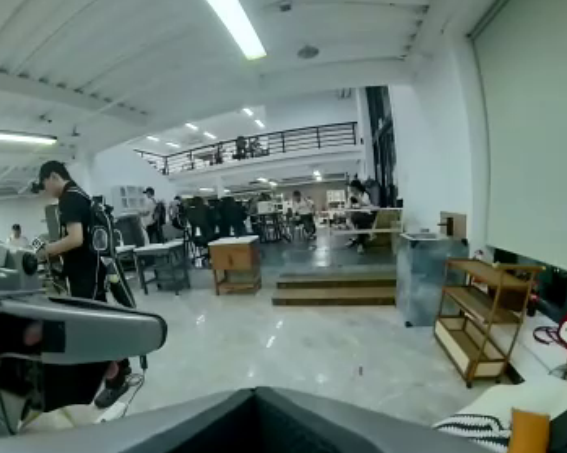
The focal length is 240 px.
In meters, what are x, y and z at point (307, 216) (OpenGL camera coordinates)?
(0.451, 0.182, -4.577)

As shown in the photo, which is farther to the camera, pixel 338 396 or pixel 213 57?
pixel 213 57

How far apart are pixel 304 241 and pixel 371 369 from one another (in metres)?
3.267

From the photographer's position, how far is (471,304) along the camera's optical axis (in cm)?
137.8

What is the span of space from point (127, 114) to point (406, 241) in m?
3.836

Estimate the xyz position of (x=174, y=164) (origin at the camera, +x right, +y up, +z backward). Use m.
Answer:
(-2.209, 1.325, -4.798)

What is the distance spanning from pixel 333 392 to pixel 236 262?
2.081m

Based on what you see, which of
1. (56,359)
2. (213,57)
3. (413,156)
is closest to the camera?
(56,359)

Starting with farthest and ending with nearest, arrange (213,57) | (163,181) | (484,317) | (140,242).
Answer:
(163,181)
(140,242)
(213,57)
(484,317)

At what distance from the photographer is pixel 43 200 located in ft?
13.579

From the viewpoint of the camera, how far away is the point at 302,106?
178.01 inches

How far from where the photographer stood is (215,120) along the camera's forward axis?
14.841ft

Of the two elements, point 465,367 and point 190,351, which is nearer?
point 465,367

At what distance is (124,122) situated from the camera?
3076mm

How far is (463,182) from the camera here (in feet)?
6.452

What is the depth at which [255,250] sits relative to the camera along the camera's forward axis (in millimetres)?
3208

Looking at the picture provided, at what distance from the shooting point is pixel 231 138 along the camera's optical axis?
15.396ft

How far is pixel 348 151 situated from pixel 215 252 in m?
3.041

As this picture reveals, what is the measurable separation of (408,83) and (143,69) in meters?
3.124

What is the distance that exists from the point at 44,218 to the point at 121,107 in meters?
3.609

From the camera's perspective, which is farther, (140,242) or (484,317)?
(140,242)

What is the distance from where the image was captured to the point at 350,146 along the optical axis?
176.77 inches

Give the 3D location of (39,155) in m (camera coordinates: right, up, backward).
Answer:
(-4.424, 1.535, -3.336)
